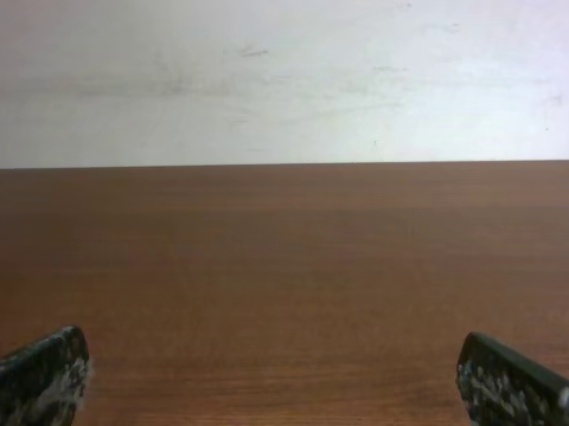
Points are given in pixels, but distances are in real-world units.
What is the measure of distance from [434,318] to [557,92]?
0.453 metres

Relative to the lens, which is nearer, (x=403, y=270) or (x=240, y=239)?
(x=403, y=270)

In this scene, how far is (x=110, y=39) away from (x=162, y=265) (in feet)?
1.152

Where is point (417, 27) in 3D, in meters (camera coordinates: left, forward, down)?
(-0.183, 0.529, -0.255)

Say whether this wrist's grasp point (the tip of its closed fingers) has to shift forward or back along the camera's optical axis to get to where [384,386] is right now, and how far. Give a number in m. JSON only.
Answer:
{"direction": "forward", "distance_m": 0.182}

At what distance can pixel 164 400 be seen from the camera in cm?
27.0

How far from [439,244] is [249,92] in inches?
13.50

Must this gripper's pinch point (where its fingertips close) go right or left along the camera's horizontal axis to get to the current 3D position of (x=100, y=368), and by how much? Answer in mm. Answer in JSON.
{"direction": "left", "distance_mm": 141}

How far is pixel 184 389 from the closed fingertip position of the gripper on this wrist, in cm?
21.8

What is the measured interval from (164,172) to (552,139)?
61.7cm

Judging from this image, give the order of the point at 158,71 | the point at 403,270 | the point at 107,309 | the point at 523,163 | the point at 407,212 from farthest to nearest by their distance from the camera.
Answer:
1. the point at 523,163
2. the point at 158,71
3. the point at 407,212
4. the point at 403,270
5. the point at 107,309

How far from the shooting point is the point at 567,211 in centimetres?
48.4

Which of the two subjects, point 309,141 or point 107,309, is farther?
point 309,141

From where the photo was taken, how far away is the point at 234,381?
0.928 feet

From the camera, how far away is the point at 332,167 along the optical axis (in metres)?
0.613

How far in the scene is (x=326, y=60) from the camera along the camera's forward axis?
0.552 m

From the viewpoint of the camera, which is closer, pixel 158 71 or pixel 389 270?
pixel 389 270

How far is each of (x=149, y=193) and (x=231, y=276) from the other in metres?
0.231

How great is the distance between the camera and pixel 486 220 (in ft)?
1.535

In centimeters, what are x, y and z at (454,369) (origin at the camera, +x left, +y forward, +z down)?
(-12.8, 28.8, 11.8)

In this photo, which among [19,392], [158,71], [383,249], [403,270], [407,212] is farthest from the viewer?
[158,71]

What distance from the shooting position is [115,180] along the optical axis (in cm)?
59.0

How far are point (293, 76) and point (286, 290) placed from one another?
1.102ft

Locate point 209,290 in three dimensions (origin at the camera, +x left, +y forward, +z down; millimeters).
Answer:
(73, 370, 75)

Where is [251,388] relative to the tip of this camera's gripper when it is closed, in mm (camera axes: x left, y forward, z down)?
(22, 183, 94)

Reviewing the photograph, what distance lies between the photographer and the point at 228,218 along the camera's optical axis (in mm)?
485

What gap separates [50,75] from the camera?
56.3cm
